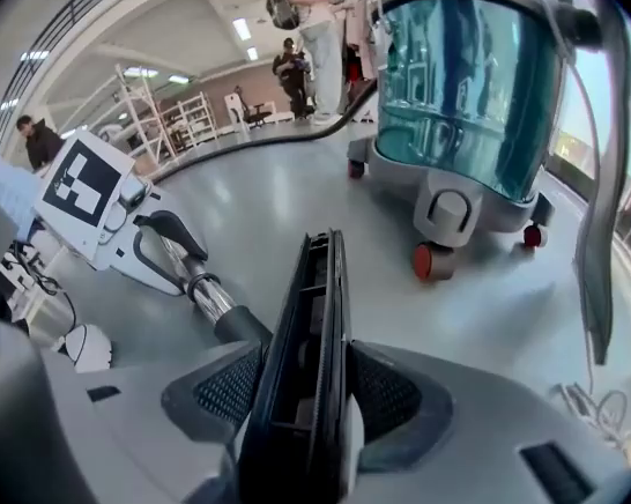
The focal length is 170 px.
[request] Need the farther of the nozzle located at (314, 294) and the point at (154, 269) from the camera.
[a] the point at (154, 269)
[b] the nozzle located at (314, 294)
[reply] a
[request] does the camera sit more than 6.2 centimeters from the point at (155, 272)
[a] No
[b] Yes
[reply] b
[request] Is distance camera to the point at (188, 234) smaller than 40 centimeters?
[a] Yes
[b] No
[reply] a
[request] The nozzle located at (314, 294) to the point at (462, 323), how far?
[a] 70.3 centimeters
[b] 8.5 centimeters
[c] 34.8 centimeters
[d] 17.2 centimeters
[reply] d
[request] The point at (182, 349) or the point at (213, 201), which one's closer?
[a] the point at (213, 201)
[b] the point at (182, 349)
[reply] b
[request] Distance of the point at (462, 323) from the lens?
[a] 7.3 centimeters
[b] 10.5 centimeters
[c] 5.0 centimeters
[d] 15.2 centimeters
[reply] d
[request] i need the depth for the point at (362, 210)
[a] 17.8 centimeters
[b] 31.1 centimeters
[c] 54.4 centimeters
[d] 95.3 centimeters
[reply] b
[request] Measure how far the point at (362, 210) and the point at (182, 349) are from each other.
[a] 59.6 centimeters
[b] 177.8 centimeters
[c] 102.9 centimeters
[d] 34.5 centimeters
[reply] d
